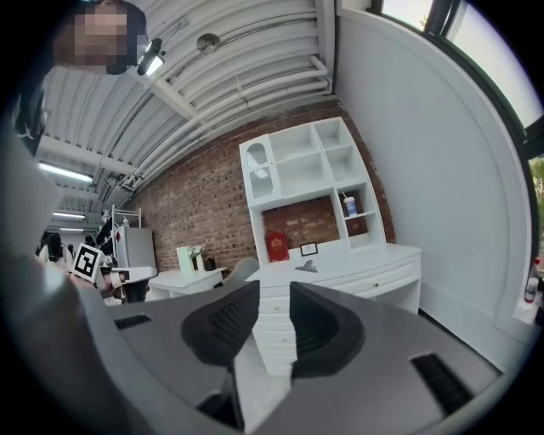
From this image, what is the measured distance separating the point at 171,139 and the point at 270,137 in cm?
144.8

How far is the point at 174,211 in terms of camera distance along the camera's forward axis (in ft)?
5.66

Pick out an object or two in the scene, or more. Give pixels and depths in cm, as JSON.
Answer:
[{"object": "clip", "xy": [305, 267], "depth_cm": 72.9}]

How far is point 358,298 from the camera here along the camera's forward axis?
0.07 meters

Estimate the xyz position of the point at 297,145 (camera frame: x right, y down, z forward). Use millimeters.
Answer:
(243, -765, 1227)

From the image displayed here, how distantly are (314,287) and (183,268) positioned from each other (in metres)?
1.90

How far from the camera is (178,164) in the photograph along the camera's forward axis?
181.2 cm

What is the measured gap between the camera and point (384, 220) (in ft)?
3.50

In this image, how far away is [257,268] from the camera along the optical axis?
4.157ft

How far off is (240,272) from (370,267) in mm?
1195

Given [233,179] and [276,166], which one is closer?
[276,166]

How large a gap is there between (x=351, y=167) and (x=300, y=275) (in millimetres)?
1053

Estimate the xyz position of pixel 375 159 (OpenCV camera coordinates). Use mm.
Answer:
(1074, -630, 1078)

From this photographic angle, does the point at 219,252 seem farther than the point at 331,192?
Yes

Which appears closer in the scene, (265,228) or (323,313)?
(323,313)

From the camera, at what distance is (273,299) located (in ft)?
1.95

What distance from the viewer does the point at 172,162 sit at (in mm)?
1845

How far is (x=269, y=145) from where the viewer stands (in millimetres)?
1054
